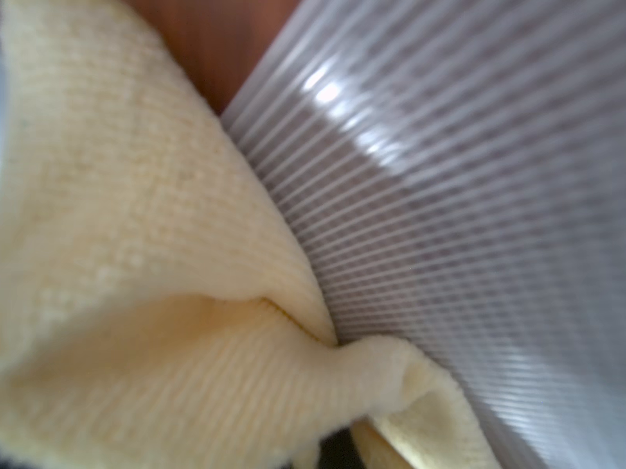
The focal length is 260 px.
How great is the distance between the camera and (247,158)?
2.78 inches

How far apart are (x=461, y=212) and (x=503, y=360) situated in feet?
0.155

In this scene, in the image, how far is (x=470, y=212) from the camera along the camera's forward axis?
5.3 cm

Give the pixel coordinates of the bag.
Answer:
(477, 243)

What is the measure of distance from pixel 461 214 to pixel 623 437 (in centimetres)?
7.1

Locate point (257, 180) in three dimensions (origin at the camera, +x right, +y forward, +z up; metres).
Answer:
(-0.015, 0.071, 0.014)

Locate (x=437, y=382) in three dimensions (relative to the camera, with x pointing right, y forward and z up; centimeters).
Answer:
(3.8, 8.0, -4.2)

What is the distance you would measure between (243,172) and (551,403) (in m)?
0.101

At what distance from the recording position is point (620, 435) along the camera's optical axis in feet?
0.218

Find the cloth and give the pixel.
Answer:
(131, 243)

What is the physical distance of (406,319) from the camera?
0.082 m

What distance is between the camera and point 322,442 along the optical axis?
0.067m

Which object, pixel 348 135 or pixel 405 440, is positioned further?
pixel 405 440

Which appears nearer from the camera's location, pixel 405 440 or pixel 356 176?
pixel 356 176

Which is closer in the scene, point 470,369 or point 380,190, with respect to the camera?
point 380,190

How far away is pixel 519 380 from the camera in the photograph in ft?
0.242

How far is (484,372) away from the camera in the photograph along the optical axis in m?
0.079

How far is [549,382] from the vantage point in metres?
0.069

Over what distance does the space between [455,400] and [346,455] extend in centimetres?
3.9
